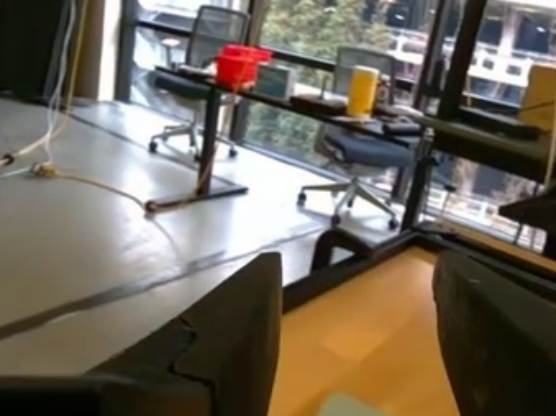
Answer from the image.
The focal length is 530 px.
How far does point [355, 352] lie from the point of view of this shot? 0.53 meters
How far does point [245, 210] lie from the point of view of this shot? 3.14 meters
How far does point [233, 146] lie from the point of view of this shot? 4.06 meters
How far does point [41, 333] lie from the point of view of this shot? 1.77 meters
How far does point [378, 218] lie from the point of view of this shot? 3.39 meters
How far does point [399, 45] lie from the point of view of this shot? 3.45 meters
